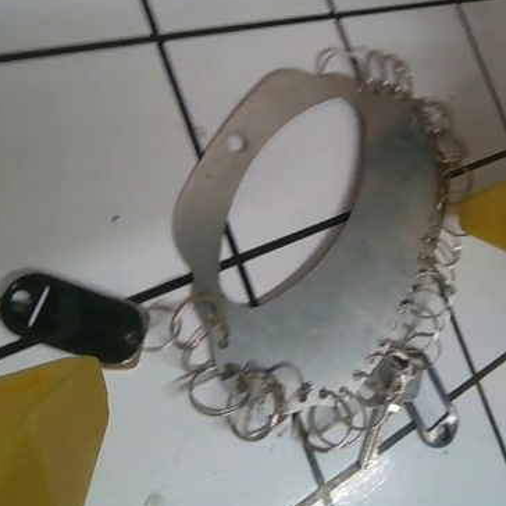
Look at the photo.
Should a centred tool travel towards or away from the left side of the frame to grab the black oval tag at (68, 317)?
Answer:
towards
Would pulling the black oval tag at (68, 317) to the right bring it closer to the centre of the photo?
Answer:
yes
